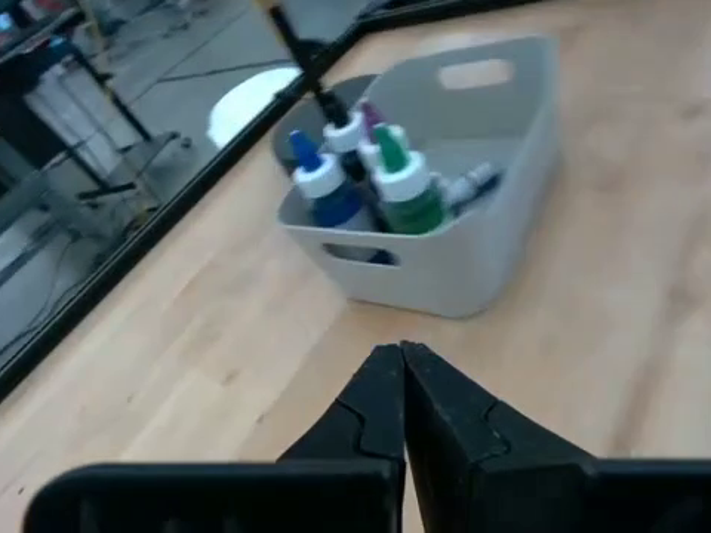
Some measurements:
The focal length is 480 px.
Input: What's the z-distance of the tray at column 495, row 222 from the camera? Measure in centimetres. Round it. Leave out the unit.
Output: 26
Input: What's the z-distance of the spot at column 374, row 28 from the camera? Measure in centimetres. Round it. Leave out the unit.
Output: 71
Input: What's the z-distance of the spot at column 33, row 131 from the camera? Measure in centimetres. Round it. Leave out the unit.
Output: 250
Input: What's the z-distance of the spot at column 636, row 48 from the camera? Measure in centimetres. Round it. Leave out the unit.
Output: 41
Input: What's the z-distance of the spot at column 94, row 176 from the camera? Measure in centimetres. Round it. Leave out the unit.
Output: 302
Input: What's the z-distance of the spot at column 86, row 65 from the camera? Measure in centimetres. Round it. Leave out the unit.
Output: 305
